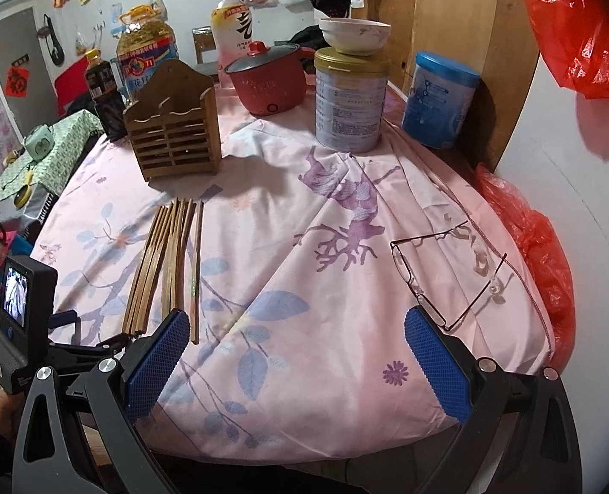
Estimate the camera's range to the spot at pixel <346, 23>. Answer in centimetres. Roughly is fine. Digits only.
27
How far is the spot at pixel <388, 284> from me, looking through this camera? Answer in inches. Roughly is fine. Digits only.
11
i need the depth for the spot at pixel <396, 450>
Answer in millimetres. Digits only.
197
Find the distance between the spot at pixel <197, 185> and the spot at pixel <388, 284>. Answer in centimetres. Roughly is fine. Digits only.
32
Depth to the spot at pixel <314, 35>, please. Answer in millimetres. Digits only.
812
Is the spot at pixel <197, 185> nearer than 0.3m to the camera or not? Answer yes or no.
No
